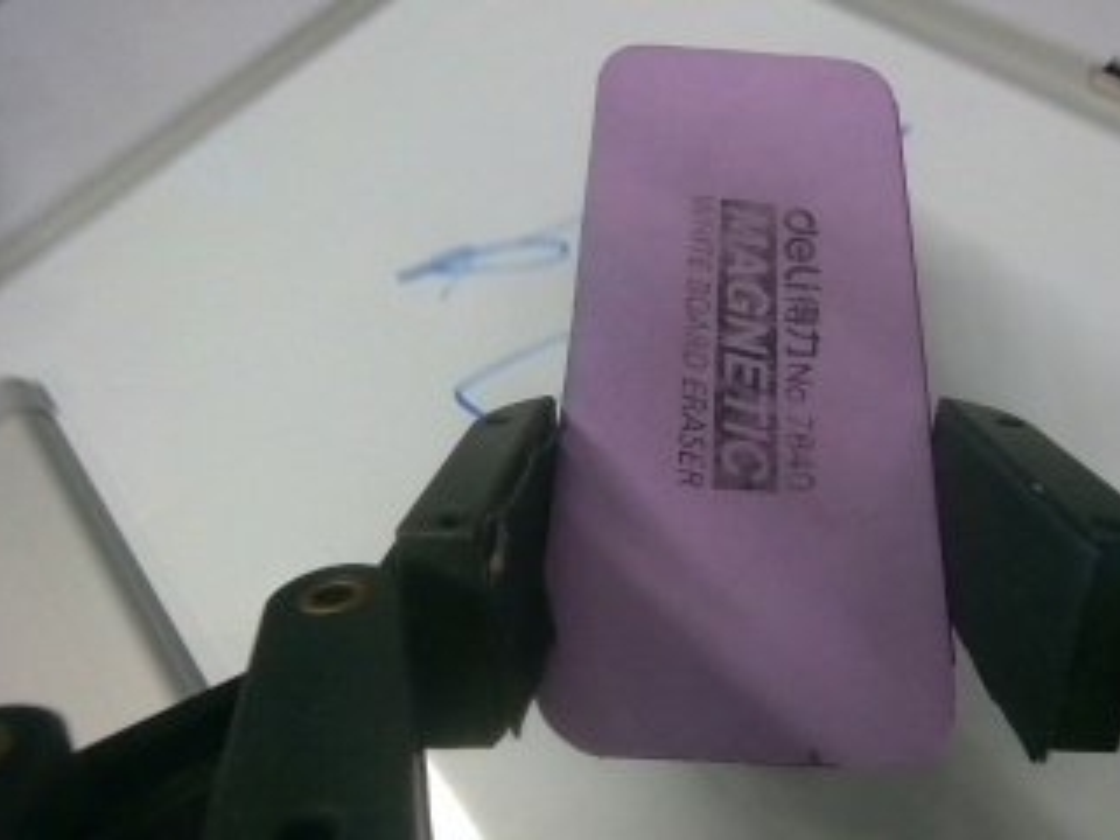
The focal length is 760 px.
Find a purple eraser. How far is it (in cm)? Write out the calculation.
Position in the image: (747, 600)
Edges: (566, 398), (930, 417)
Size in pixels = sqrt((930 - 566)**2 + (417 - 398)**2) = 364 px
Actual size ~ 4.6 cm
Depth = focal length * actual size / size in pixels = 760 * 4.6 / 364 = 9.6 cm
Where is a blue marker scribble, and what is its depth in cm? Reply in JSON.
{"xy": [523, 355], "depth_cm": 18.2}
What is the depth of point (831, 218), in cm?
10.9
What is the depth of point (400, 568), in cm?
7.0
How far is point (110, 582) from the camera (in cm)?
17.0
